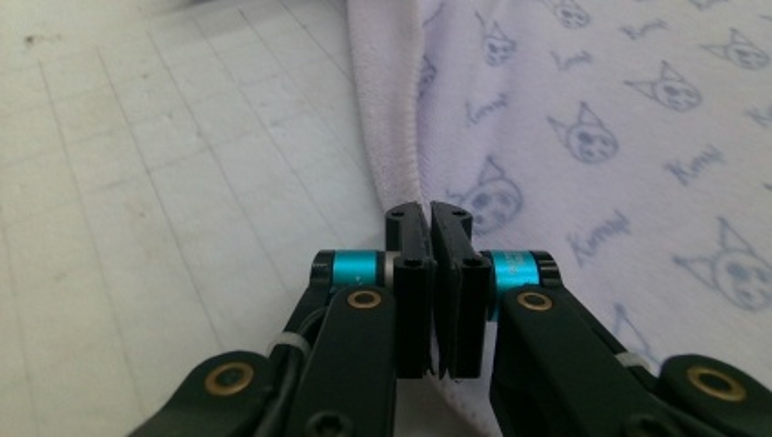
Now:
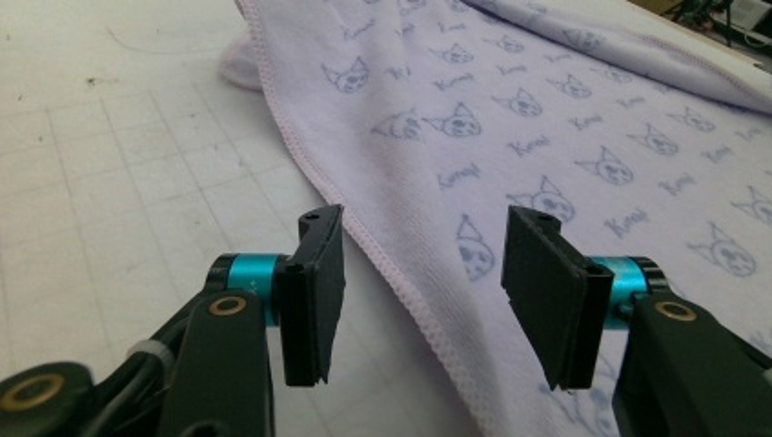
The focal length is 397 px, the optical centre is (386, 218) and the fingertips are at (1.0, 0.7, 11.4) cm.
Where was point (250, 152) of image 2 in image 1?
[210, 118]
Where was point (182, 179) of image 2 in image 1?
[128, 159]
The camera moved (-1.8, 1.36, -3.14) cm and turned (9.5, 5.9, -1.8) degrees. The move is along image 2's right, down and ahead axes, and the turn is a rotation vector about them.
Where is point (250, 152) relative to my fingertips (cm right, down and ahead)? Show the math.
Same point in image 1: (210, 118)
Lens distortion: small
Without the rotation = (210, 118) rotated by (-9.5, -5.9, 1.8) degrees = (167, 176)
Disparity in x = 167 - 250 = -83 px
Pixels from centre = 167 - 386 = -219 px
Depth = (focal length * move right - pixels from centre * move ahead) / disparity = (397 * (-1.8) - (-219) * (-3.14)) / (-83) = (-714.6 - 687.66) / (-83) = -1402.26 / (-83) = 16.9 cm
Right of the camera = (x - centre x) * depth / focal length = (250 - 386) * 16.9 / 397 = -5.8 cm
Down from the camera = (y - centre y) * depth / focal length = (152 - 218) * 16.9 / 397 = -2.8 cm
From the fingertips = (right, down, depth) - fingertips = (-5.8, -2.8, 16.9) - (1.0, 0.7, 11.4) = (-6.8, -3.5, 5.5) cm
Is that point where the fingertips would close? no
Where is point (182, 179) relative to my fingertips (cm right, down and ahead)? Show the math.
Same point in image 1: (128, 159)
Lens distortion: small
Without the rotation = (128, 159) rotated by (-9.5, -5.9, 1.8) degrees = (71, 214)
Disparity in x = 71 - 182 = -111 px
Pixels from centre = 71 - 386 = -315 px
Depth = (focal length * move right - pixels from centre * move ahead) / disparity = (397 * (-1.8) - (-315) * (-3.14)) / (-111) = (-714.6 - 989.1) / (-111) = -1703.7 / (-111) = 15.3 cm
Right of the camera = (x - centre x) * depth / focal length = (182 - 386) * 15.3 / 397 = -7.9 cm
Down from the camera = (y - centre y) * depth / focal length = (179 - 218) * 15.3 / 397 = -1.5 cm
From the fingertips = (right, down, depth) - fingertips = (-7.9, -1.5, 15.3) - (1.0, 0.7, 11.4) = (-8.9, -2.2, 3.9) cm
Is that point where the fingertips would close? no
